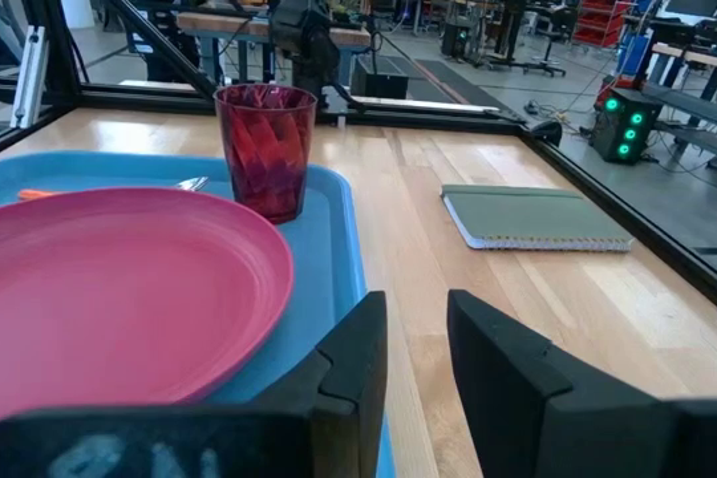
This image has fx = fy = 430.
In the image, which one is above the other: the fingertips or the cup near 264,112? the cup near 264,112
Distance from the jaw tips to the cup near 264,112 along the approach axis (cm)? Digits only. 26.7
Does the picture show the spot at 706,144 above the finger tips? yes
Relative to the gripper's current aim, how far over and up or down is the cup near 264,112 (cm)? 10.5 left / 3.0 up
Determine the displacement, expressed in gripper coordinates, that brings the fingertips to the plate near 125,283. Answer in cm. 19.6 left / 8.3 down / 18.2 forward
